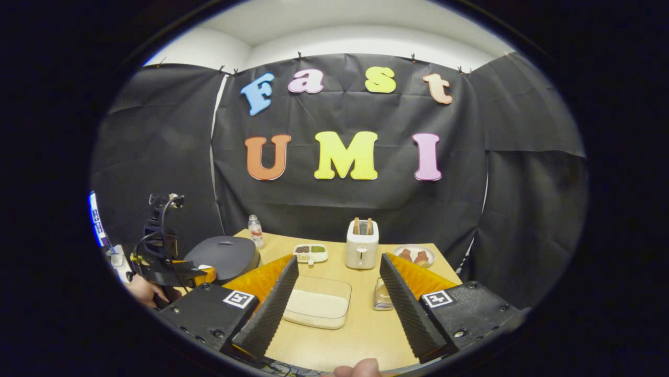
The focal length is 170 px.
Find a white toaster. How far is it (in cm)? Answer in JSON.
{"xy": [361, 242], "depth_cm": 59.5}
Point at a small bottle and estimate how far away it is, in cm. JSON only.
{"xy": [254, 224], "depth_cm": 70.6}
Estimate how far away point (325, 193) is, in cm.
96.0
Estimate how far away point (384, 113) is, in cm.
87.6
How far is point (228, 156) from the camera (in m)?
0.908
